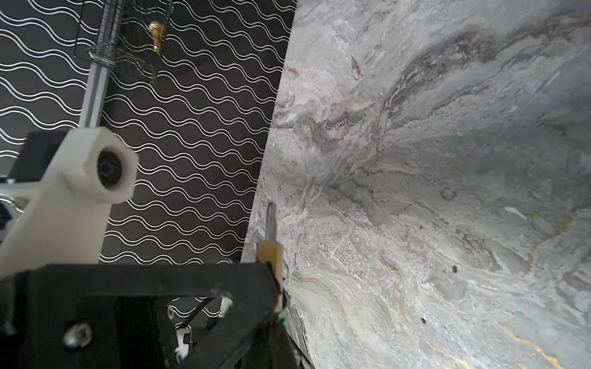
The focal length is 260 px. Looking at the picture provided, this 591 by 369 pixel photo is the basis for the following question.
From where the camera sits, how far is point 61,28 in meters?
0.476

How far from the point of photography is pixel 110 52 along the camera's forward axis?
50.4 centimetres

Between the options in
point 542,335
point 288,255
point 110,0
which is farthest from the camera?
point 110,0

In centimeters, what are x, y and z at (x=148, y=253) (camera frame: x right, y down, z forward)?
(-36.1, 15.8, 58.8)

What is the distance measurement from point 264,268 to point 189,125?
61.1 cm

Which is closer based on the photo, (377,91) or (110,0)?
(377,91)

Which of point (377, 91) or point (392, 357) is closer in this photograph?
point (392, 357)

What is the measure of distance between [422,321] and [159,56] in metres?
0.673

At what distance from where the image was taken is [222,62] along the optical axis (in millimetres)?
651

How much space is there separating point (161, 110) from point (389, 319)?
599mm

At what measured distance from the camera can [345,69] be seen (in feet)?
1.421

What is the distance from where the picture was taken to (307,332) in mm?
376

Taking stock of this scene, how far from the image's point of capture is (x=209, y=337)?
0.079 metres

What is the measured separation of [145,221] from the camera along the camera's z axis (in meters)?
0.581

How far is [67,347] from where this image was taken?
6.9 centimetres

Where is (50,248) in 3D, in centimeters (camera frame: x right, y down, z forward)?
(-11.0, 2.7, 10.4)

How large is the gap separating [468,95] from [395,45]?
133 millimetres

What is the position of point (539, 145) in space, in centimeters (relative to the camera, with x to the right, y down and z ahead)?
(17.8, -2.6, 20.8)

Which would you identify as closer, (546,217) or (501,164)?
(546,217)

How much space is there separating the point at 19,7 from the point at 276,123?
53.7cm

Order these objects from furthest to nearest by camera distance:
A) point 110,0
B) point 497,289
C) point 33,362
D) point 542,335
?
point 110,0, point 497,289, point 542,335, point 33,362

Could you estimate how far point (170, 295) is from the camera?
0.272ft
